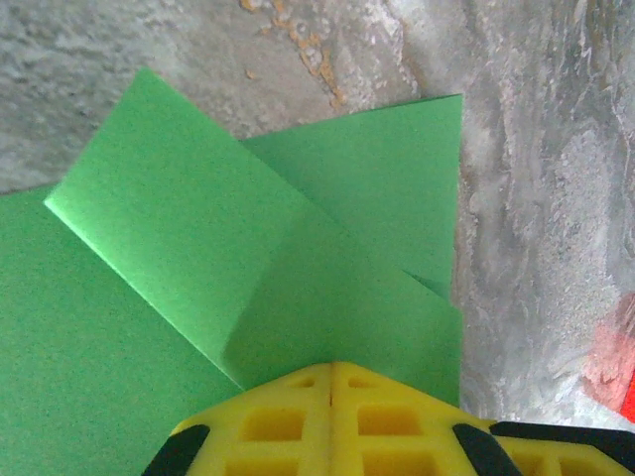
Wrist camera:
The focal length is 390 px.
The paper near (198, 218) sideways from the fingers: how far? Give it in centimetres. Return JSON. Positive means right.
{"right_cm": -2.0}
